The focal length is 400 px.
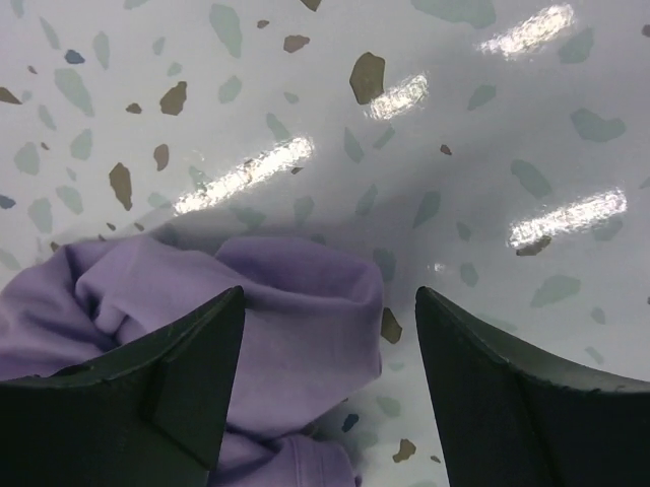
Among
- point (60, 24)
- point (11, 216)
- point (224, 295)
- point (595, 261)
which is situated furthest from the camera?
point (11, 216)

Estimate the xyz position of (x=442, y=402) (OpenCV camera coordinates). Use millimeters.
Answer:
(31, 43, 113)

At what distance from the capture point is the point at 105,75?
190mm

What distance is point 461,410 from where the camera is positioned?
9.7 centimetres

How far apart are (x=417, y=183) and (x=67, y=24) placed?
0.179 meters

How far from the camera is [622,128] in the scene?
14.1 cm

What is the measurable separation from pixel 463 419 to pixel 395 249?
0.313ft

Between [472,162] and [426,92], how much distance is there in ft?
0.109

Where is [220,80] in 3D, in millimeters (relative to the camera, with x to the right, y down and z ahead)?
(-49, -75, 175)

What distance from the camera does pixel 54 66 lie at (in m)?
0.196

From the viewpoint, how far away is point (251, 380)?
0.168 meters

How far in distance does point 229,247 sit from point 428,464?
0.162 meters

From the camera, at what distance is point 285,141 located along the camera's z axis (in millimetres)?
177

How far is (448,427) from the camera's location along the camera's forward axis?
0.107m

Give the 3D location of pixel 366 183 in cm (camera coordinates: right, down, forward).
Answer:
(1.4, -2.9, 17.4)

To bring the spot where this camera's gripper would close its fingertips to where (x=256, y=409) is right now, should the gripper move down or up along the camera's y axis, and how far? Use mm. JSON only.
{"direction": "down", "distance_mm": 52}

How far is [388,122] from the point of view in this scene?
0.162 m

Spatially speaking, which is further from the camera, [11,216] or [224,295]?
[11,216]

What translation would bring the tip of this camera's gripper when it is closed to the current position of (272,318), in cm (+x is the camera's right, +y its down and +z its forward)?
(-2.3, 1.0, 1.3)

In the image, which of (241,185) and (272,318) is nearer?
(272,318)

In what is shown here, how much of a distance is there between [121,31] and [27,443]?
190 mm

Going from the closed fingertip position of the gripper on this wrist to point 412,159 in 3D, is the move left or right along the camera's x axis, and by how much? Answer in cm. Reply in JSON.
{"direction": "right", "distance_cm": 3.4}

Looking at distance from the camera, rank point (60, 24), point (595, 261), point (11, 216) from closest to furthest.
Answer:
point (595, 261)
point (60, 24)
point (11, 216)

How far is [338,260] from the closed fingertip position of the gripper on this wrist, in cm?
3.1

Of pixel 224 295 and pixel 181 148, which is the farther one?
pixel 181 148

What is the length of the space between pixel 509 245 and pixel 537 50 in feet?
0.242

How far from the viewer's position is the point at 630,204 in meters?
0.149
